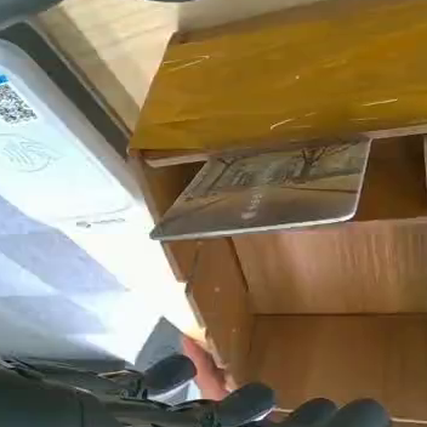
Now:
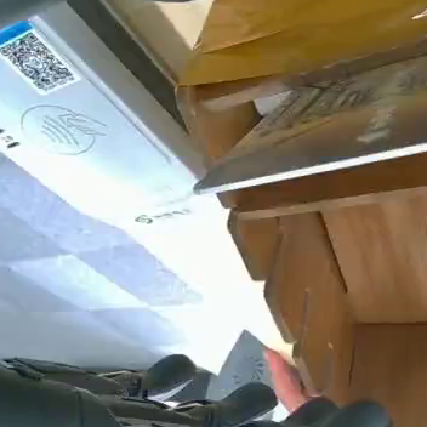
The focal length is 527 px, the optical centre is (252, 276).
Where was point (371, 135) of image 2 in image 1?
[249, 214]
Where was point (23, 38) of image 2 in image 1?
out of view
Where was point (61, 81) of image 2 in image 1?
[26, 119]
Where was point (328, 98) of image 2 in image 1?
[229, 175]
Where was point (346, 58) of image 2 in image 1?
[242, 146]
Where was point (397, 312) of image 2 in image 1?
[285, 305]
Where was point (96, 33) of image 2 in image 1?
[58, 85]
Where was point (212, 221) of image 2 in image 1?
[142, 227]
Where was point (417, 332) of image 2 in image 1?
[299, 321]
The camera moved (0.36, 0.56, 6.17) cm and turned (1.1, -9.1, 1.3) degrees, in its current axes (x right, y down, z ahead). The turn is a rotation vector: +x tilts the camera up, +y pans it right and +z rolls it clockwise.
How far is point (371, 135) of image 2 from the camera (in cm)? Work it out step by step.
Match in image 1: (249, 214)
Lens distortion: small
With the camera's turn undone = (249, 214) rotated by (-1.1, 9.1, -1.3) degrees = (332, 223)
Disparity in y = 223 - 135 = 88 px
Pixels from centre = 223 - 276 = -53 px
Depth = (focal length * move down - pixels from centre * move ahead) / disparity = (527 * 0.56 - (-53) * 6.17) / 88 = (295.12 - (-327.01)) / 88 = 622.13 / 88 = 7.1 cm
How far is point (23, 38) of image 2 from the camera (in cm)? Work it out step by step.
Match in image 1: out of view, so can't triangulate
Depth by eye ~ 16.9 cm
